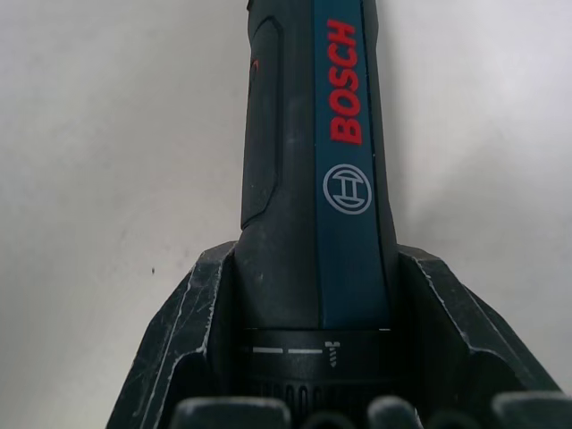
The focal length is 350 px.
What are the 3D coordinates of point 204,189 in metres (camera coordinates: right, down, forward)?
(-0.028, -0.008, 0.115)

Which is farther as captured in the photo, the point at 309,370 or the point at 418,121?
the point at 418,121

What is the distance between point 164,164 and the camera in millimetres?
118

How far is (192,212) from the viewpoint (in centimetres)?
11.4

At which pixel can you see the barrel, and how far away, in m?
(344, 134), 0.082 m

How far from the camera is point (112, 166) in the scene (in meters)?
0.120

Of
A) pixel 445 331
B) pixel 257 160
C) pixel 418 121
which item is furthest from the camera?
pixel 418 121

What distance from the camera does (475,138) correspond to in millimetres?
113

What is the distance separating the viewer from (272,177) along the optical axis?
0.265 ft

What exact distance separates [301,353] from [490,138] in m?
0.092

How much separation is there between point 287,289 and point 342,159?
1.24 inches

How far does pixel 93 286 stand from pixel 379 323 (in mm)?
90

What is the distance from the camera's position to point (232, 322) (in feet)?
0.250

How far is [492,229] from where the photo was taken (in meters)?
0.105

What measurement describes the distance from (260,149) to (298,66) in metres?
0.023

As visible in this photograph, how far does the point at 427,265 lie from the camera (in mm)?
75

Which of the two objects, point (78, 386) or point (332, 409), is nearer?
point (332, 409)

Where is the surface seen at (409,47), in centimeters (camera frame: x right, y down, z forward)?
(4.2, -5.8, 12.3)
